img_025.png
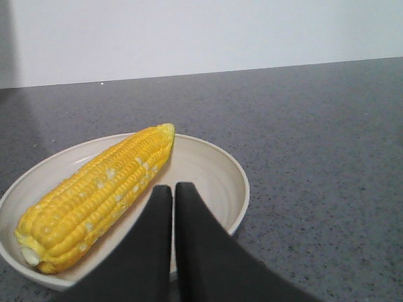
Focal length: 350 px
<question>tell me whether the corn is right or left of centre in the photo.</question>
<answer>left</answer>
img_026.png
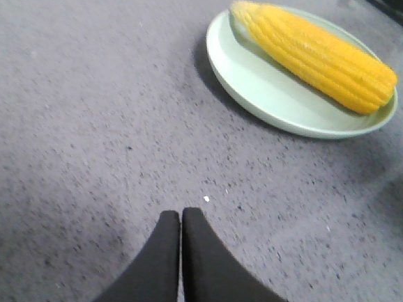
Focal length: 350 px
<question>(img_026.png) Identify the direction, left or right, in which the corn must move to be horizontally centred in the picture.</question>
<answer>left</answer>
